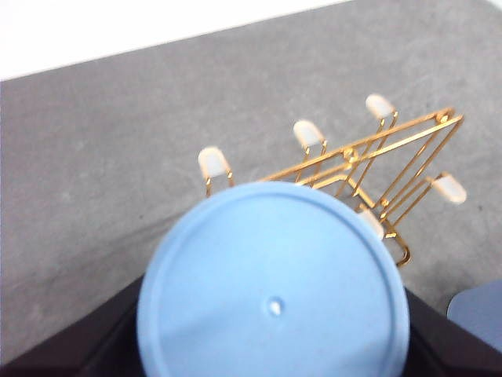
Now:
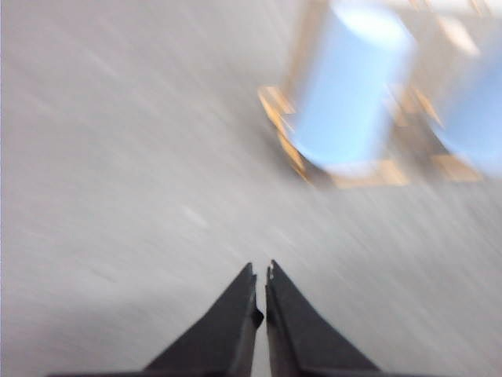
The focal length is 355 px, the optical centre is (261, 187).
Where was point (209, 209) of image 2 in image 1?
out of view
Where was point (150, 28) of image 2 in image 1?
[18, 166]
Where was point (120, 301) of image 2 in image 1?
out of view
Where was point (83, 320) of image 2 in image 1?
out of view
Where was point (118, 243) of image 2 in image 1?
out of view
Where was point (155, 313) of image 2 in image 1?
out of view
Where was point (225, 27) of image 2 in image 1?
[111, 128]
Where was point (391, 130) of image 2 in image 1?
hidden
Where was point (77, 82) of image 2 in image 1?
out of view
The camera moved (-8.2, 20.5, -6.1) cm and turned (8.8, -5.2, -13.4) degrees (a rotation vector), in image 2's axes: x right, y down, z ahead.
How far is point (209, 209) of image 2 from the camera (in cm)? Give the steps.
Match in image 1: out of view, so can't triangulate
Depth ≈ 32.1 cm
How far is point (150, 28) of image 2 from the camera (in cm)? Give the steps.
Match in image 1: (18, 166)
Lens distortion: small
With the camera's turn undone = (18, 166) rotated by (-8.8, 5.2, 13.4) degrees = (69, 171)
Shift in y = 171 − 28 = 143 px
Pixels from centre = 171 − 187 = -16 px
Depth = (focal length × move down − pixels from centre × move ahead) ÷ shift = (355 × 20.5 − (-16) × (-6.1)) ÷ 143 = (7277.5 − 97.6) ÷ 143 = 7179.9 ÷ 143 = 50.2 cm
